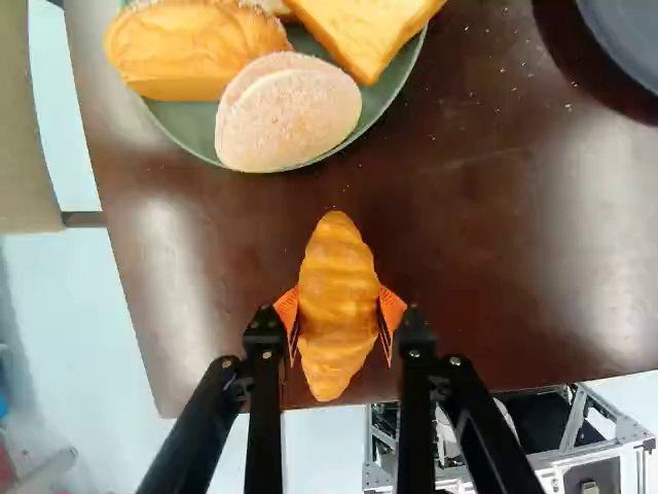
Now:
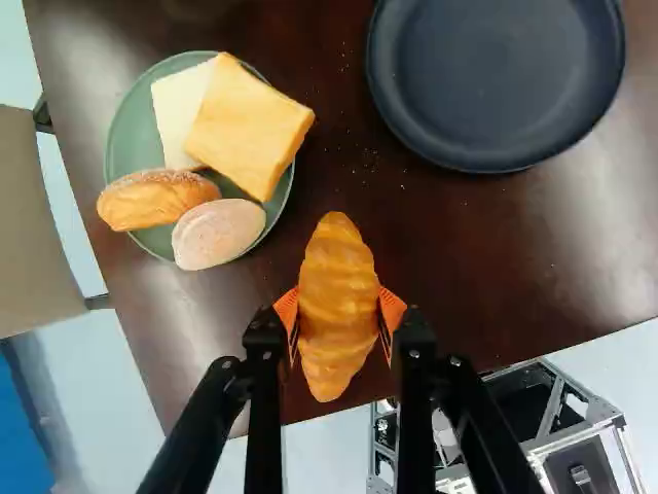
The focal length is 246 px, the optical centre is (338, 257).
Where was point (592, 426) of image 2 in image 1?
[621, 446]
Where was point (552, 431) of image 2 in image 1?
[575, 445]
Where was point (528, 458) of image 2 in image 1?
[550, 470]
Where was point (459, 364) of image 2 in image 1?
on the gripper
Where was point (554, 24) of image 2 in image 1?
out of view
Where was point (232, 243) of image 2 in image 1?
[316, 132]
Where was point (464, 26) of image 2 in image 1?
out of view
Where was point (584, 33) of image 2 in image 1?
out of view
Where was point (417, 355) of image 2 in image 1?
on the gripper
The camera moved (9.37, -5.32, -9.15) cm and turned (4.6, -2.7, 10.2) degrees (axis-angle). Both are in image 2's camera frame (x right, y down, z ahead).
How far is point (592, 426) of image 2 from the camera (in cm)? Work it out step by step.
Match in image 1: (621, 446)
Lens distortion: too large to triangulate
Depth by eye ≈ 45.4 cm
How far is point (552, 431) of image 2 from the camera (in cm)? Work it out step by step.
Match in image 1: (575, 445)
Lens distortion: too large to triangulate
Depth by eye ≈ 49.1 cm
